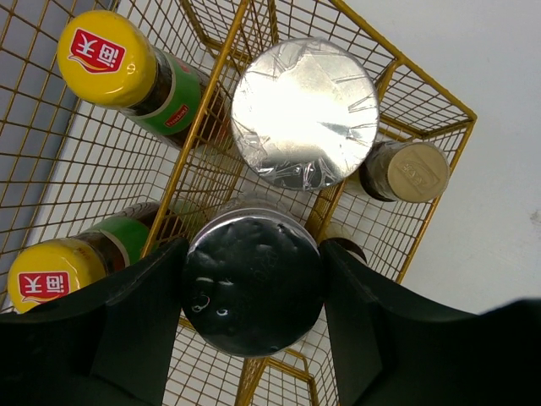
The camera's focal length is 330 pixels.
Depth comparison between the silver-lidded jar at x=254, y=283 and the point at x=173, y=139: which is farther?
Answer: point at x=173, y=139
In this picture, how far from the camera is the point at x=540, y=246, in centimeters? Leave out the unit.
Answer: 33.6
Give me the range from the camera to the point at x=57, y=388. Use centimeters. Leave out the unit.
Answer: 6.1
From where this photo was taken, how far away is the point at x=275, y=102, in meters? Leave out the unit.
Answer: 0.150
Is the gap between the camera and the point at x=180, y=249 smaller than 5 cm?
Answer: no
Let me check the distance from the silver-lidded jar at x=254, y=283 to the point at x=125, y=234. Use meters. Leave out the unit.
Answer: 0.081
